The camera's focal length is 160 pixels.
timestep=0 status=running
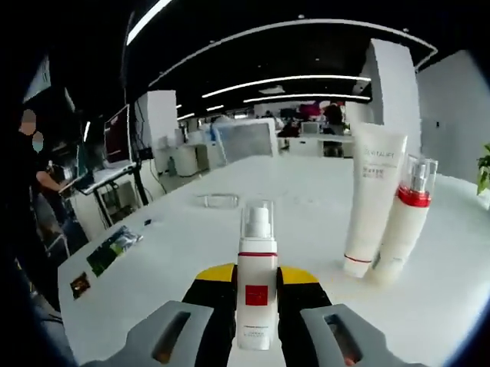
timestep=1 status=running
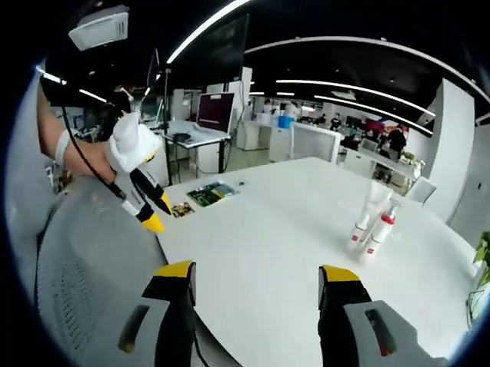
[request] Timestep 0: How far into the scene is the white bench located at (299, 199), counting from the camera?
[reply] roughly 395 mm
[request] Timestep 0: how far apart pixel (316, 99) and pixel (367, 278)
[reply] roughly 5481 mm
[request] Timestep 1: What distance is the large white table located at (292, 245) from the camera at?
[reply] roughly 352 mm
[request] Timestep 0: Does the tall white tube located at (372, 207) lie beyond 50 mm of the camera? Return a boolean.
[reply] true
